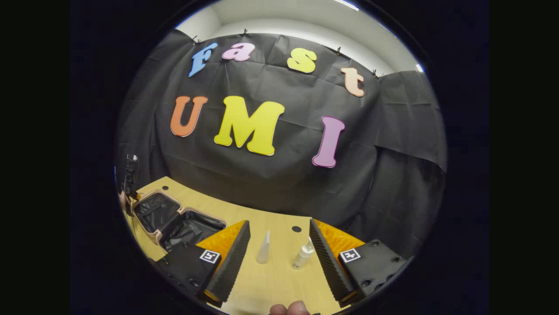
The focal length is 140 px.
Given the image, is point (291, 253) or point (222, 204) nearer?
point (291, 253)

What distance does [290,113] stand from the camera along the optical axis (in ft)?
2.424

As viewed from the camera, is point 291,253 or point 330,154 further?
point 330,154

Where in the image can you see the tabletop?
(270, 280)

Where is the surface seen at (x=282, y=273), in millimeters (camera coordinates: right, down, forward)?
(17, 429, 396)

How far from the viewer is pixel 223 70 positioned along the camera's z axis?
639 mm

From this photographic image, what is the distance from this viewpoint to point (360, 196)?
902 millimetres

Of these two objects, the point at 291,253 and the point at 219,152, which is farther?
the point at 219,152

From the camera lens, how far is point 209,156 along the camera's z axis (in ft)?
2.617

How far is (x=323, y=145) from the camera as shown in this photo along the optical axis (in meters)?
0.776

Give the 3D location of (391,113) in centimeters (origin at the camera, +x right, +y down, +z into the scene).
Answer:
(81.1, -46.0, 69.5)

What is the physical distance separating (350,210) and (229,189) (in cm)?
87.4

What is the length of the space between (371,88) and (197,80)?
3.935 feet

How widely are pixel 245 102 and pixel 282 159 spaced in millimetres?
439

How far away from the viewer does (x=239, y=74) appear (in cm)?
66.0

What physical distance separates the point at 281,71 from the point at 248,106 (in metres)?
0.324

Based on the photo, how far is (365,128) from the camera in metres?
0.787

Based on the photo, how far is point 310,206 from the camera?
2.920ft
